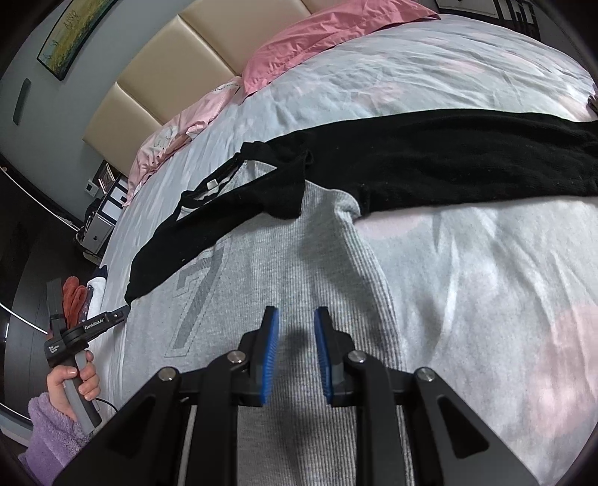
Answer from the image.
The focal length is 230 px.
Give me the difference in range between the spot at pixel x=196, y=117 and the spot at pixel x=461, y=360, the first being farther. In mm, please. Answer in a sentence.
Compared with the spot at pixel x=461, y=360, the spot at pixel x=196, y=117 is farther from the lens by 567 mm.
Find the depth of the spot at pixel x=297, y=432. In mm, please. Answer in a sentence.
The spot at pixel x=297, y=432 has a depth from the camera of 105 mm.
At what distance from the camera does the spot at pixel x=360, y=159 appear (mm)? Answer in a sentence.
The distance between the lens and the spot at pixel x=360, y=159 is 175 mm.
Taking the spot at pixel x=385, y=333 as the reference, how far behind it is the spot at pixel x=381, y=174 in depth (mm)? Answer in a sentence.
From the viewpoint, the spot at pixel x=381, y=174 is farther than the spot at pixel x=385, y=333 by approximately 49 mm.
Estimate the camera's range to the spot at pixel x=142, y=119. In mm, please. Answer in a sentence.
From the lens, the spot at pixel x=142, y=119 is about 853 mm away.
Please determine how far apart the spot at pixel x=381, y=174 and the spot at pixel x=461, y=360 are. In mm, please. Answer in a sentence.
The distance from the spot at pixel x=381, y=174 to the spot at pixel x=461, y=360 is 134 mm.
